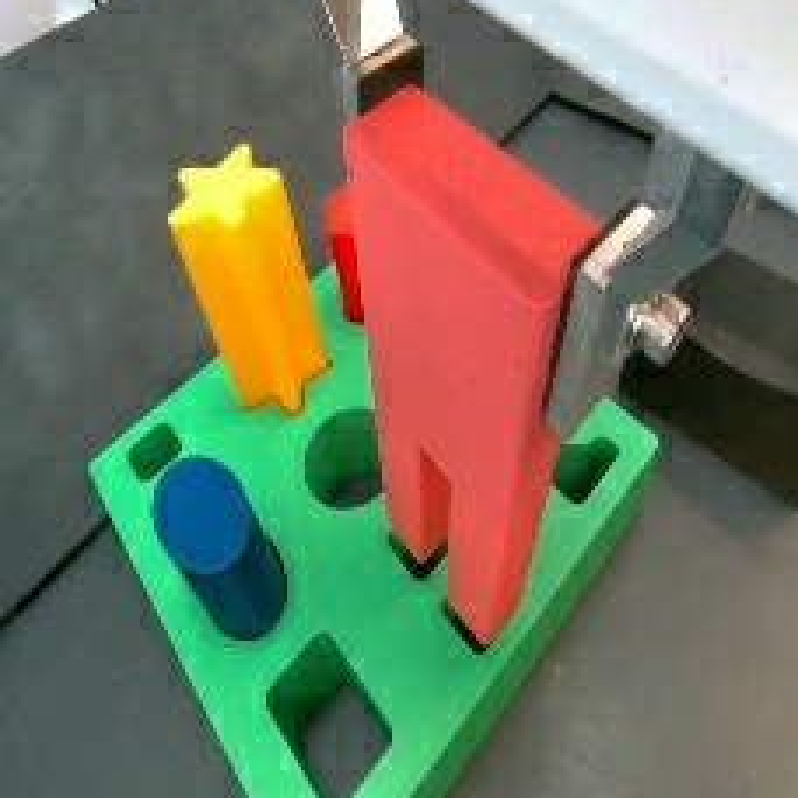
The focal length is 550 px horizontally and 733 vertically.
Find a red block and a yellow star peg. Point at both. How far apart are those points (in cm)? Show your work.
Red block: at (463, 253), depth ≈ 12.4 cm
Yellow star peg: at (236, 229), depth ≈ 24.8 cm
Gap across the image ≈ 10.3 cm
Depth gap = 24.8 − 12.4 = 12.4 cm
Distance = √(gap across the image² + depth gap²) = √(10.3² + 12.4²) = 16.1 cm
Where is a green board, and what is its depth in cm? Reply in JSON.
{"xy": [355, 617], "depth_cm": 25.7}
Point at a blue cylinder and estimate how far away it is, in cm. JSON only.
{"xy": [204, 516], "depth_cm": 23.0}
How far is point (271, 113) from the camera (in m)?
0.41
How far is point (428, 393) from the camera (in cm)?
16.8
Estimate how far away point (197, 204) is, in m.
0.25
